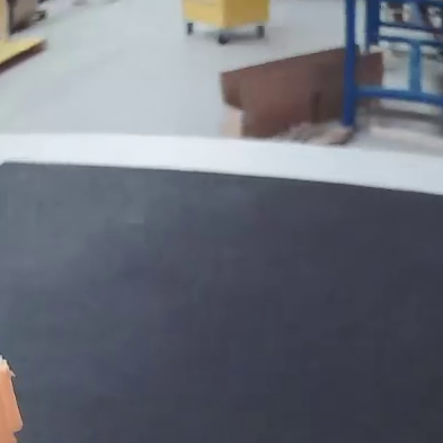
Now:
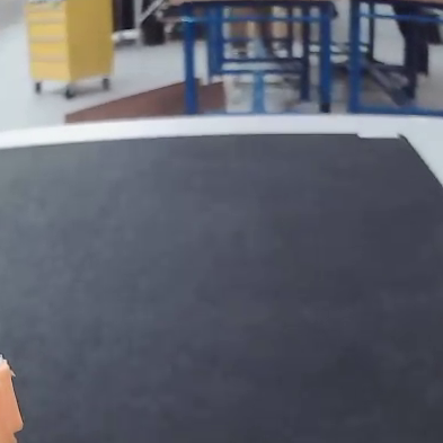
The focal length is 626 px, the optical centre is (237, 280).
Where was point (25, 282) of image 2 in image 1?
[206, 382]
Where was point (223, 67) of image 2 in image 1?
[380, 31]
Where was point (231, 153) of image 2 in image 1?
[408, 220]
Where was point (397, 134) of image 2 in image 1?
out of view
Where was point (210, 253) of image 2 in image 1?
[387, 370]
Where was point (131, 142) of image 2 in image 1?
[307, 184]
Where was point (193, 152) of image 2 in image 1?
[371, 212]
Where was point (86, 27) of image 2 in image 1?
out of view
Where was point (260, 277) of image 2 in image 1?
[430, 411]
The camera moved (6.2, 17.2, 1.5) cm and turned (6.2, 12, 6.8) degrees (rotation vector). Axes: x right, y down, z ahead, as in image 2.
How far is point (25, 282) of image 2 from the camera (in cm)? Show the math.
Same point in image 1: (206, 382)
Lens distortion: too large to triangulate
Depth: about 55.6 cm
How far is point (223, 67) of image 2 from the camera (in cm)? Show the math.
Same point in image 1: (380, 31)
Lens distortion: too large to triangulate
Depth: about 467.1 cm
